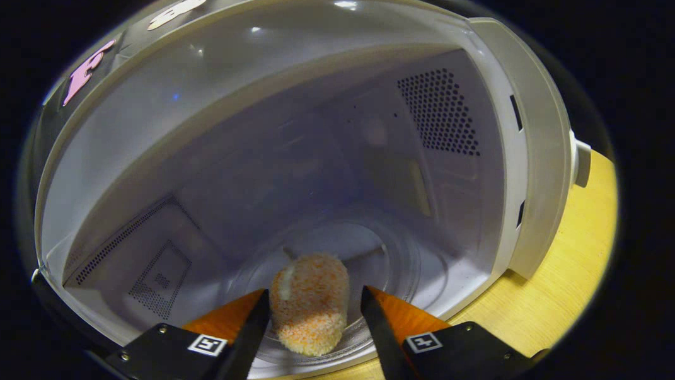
i need the depth for the spot at column 378, row 315
Answer: ~9.2 cm
Which of the spot at column 459, row 258 and the spot at column 261, row 321 is at the front, depth-wise?
Answer: the spot at column 261, row 321
I want the one farther from the camera, the spot at column 443, row 260 or the spot at column 181, row 333.
Answer: the spot at column 443, row 260
Guess how far the spot at column 479, row 266 is from the lens.
Answer: ~12.1 cm
Is the separation between the spot at column 320, row 325 and the camera under 20 cm? Answer yes or no.
Answer: yes
Work out how far the spot at column 443, row 260 is from the spot at column 479, row 266.
Answer: ~3.7 cm
How far is the spot at column 320, row 325 away from the spot at column 261, row 321?
Answer: ~3.7 cm
